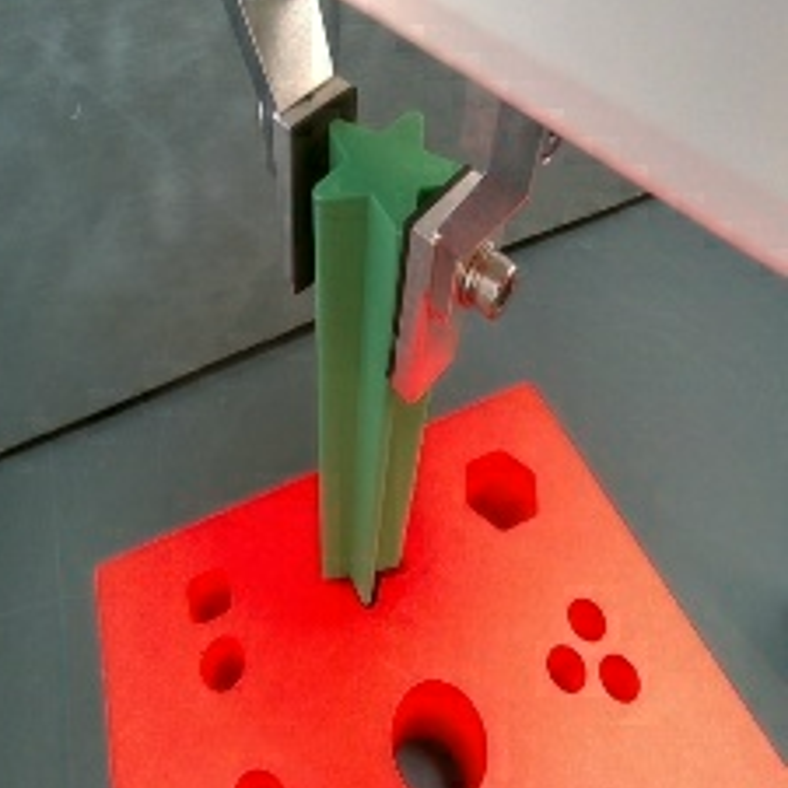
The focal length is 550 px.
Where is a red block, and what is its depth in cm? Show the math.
Pixel: (523, 632)
Edges: (103, 626), (688, 626)
Apparent span = 688 − 103 = 585 px
Real span ≈ 24.4 cm
Depth = focal length × real span / apparent span = 550 × 24.4 / 585 = 22.9 cm
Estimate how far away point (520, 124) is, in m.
0.099
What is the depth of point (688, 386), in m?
0.357
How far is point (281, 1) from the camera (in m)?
0.120
